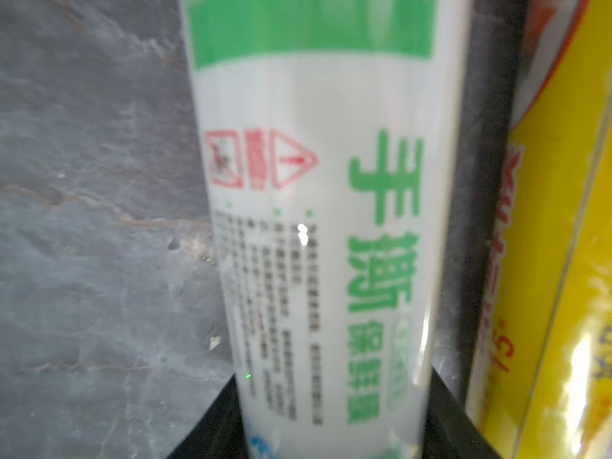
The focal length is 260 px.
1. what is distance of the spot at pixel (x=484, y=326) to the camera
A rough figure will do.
About 8 centimeters.
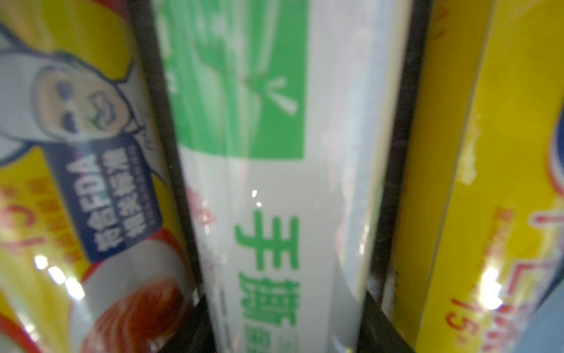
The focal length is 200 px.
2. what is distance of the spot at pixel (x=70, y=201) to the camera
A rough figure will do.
About 5 centimeters.
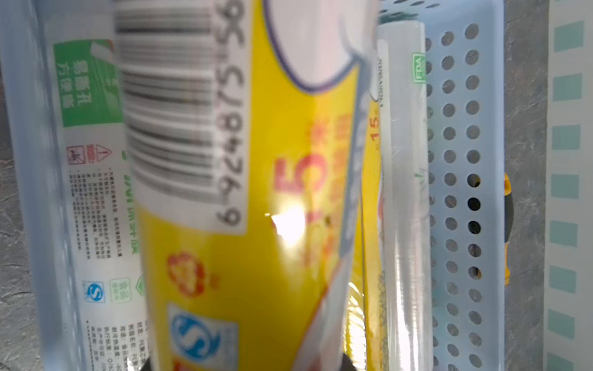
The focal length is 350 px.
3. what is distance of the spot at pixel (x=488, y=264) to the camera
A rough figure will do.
About 26 centimeters.
